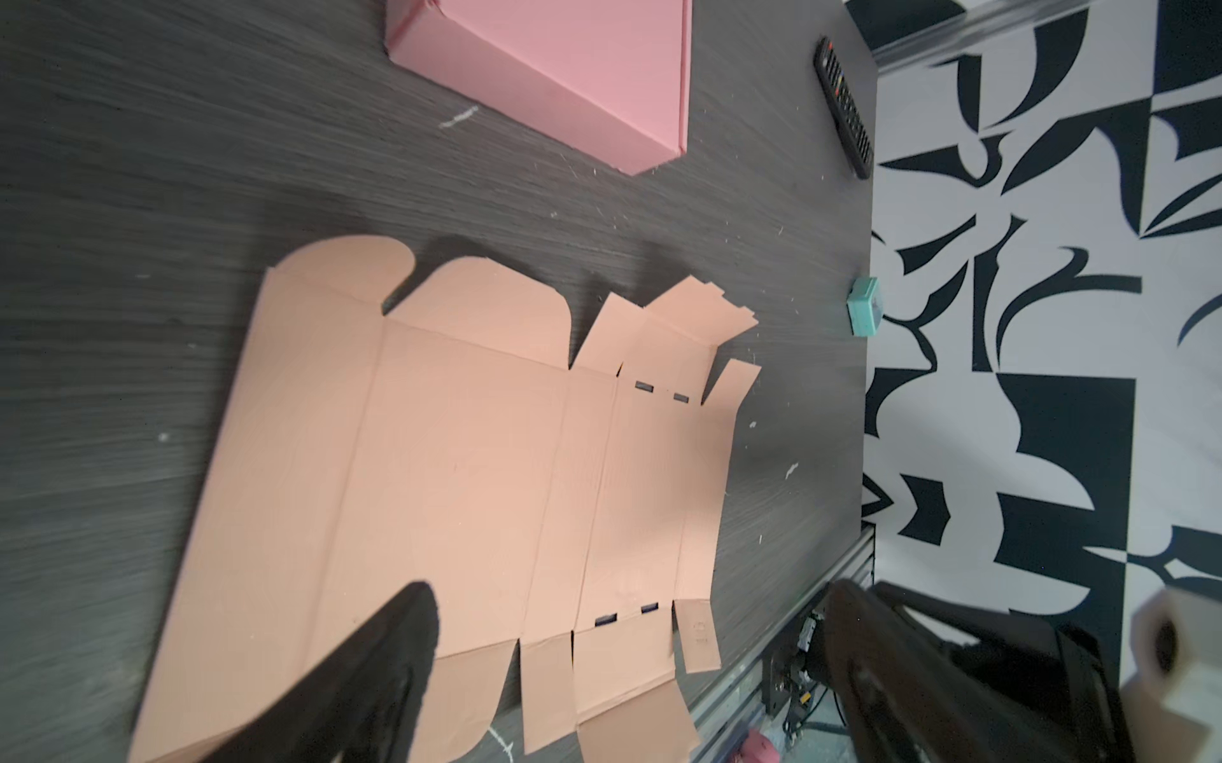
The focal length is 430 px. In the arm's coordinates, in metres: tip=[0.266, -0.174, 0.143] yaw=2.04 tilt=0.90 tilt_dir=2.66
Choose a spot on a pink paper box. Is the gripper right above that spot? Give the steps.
Pink paper box: at (583, 67)
Going straight down, the gripper lands at: (402, 490)
Gap right in the image ≈ 0.060 m
Gap up in the image ≈ 0.179 m
Image right, in the arm's axes = (cos(yaw), sin(yaw)) = (cos(2.04), sin(2.04)) = (-0.452, 0.892)
Image up, in the arm's axes = (-sin(yaw), cos(yaw)) = (-0.892, -0.452)
Move = gap right × image right + gap up × image up = 0.060 × (-0.452, 0.892) + 0.179 × (-0.892, -0.452) = (-0.187, -0.027) m
Target = tip + move = (0.266, -0.174) + (-0.187, -0.027) = (0.079, -0.201) m
Distance to move = √((-0.187)² + (-0.027)²) = 0.189 m
Lined up (within 0.02 m)? 0.189 ≥ 0.02, so no
